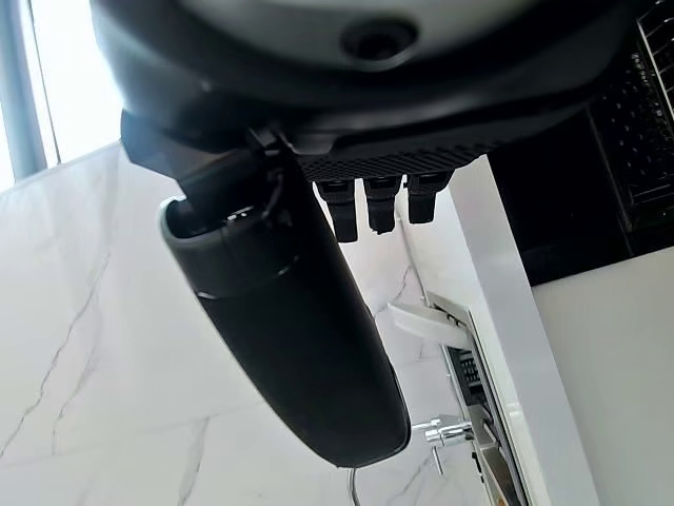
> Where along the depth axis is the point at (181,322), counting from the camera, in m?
about 0.75 m
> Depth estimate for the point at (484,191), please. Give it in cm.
about 28 cm
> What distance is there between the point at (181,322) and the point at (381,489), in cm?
about 60 cm
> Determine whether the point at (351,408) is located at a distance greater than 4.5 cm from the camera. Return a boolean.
true
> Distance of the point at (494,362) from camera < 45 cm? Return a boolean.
true
